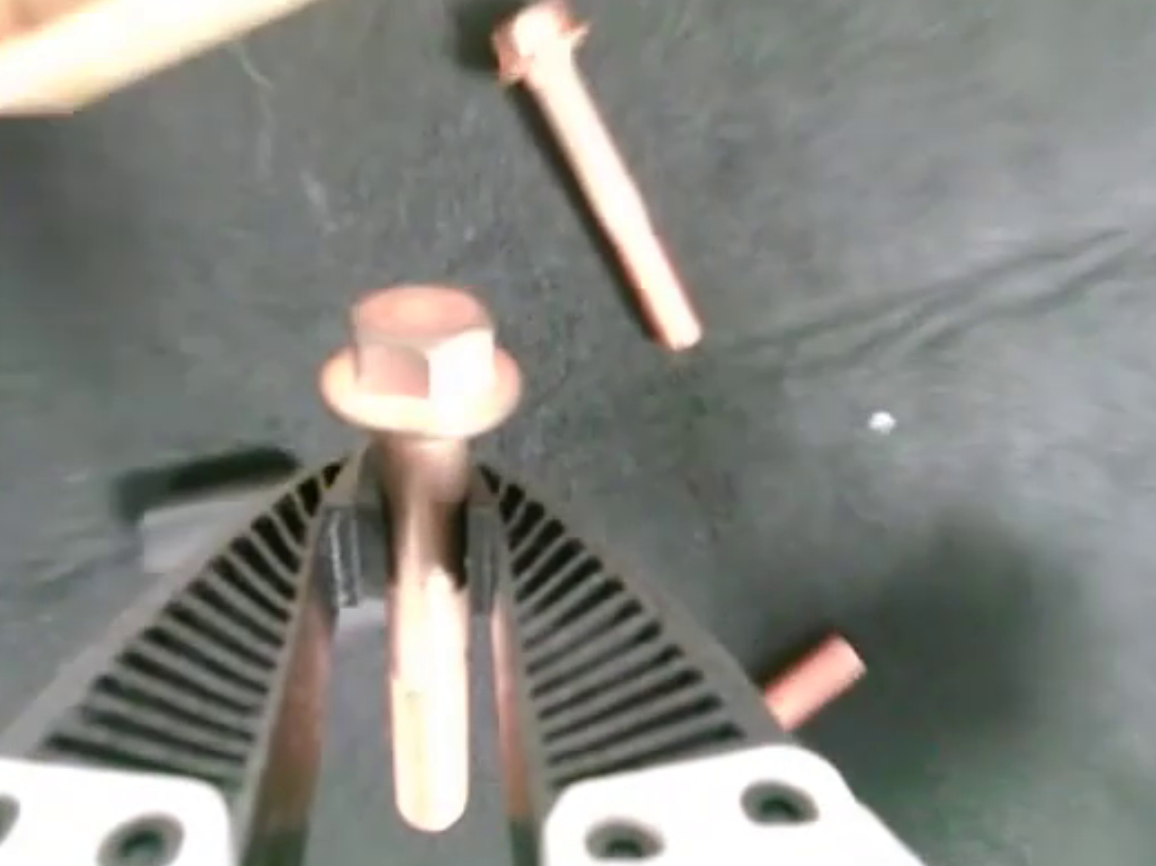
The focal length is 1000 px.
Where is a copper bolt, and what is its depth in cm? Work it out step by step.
Pixel: (535, 43)
Endpoints: (526, 6), (637, 295)
Size in pixels = sqrt((637 - 526)^2 + (295 - 6)^2) = 310 px
Physical size ≈ 6.6 cm
Depth = focal length * physical size / size in pixels = 1000 * 6.6 / 310 = 21.3 cm
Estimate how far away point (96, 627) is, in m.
0.246
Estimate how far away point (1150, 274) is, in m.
0.222
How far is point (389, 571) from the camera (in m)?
0.119
